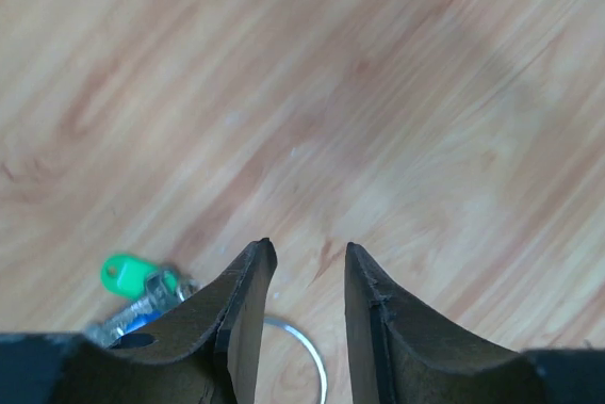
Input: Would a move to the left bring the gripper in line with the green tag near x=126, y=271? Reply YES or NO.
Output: YES.
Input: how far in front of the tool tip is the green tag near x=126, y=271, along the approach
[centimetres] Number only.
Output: 5.0
